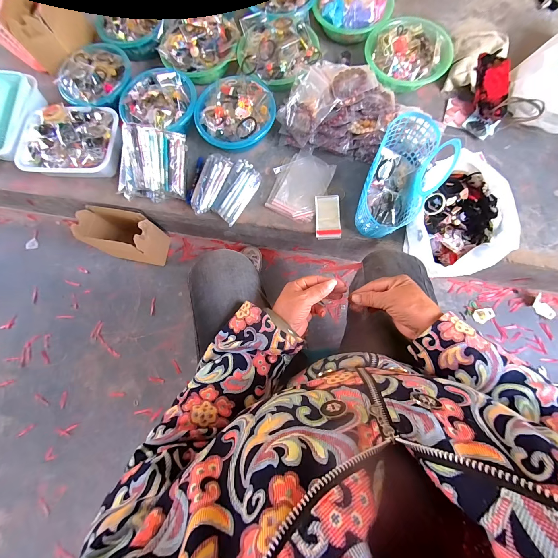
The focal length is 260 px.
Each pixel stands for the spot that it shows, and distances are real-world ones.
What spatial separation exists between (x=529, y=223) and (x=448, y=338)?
2.130 feet

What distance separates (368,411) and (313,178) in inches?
26.37

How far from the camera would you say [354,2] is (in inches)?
30.32

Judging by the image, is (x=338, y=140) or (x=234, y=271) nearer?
(x=234, y=271)

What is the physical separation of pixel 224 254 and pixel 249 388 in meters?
0.209

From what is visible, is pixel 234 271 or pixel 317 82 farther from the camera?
pixel 317 82

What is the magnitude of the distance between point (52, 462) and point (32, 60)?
1286 mm

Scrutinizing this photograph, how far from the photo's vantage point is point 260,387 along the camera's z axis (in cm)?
33.6

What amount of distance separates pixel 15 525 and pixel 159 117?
1309 mm

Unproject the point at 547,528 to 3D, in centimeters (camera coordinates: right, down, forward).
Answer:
(10.5, 9.7, 10.3)

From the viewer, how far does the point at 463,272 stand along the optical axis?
58.1 cm

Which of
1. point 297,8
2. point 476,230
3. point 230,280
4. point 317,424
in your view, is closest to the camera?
point 317,424

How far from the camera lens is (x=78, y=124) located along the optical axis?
755mm

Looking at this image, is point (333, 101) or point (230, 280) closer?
point (230, 280)

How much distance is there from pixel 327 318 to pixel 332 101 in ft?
2.039

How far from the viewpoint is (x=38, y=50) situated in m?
0.794

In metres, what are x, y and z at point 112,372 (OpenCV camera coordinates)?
(-0.544, 0.306, 0.861)

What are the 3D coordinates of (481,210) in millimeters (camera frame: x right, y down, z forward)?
(502, -169, 654)

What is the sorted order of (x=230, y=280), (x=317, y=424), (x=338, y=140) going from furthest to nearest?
(x=338, y=140), (x=230, y=280), (x=317, y=424)

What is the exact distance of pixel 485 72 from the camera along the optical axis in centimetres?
75.9

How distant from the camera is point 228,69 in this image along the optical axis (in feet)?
2.686

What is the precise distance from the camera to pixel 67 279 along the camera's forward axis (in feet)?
3.088

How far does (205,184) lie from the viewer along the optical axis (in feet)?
2.338
